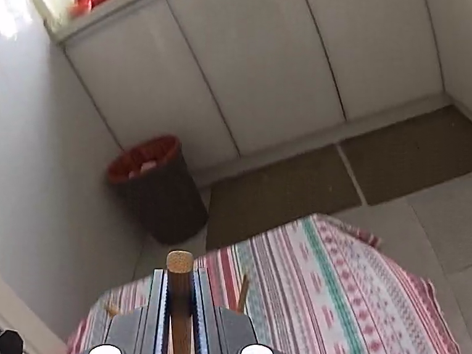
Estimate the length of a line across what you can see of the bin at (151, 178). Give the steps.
Physical span ~ 22.7 cm
Opposite edges: (126, 206), (192, 180)
Span in pixels = sqrt((192 - 126)**2 + (206 - 180)**2) = 71 px
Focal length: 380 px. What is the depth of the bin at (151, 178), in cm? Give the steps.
Distance = focal length * physical span / span in pixels = 380 * 22.7 / 71 = 121.5 cm
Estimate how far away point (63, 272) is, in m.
0.914
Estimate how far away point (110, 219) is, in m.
1.195
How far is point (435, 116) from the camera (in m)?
1.121
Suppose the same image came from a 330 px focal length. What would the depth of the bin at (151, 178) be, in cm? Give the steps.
Distance = focal length * physical span / span in pixels = 330 * 22.7 / 71 = 105.5 cm
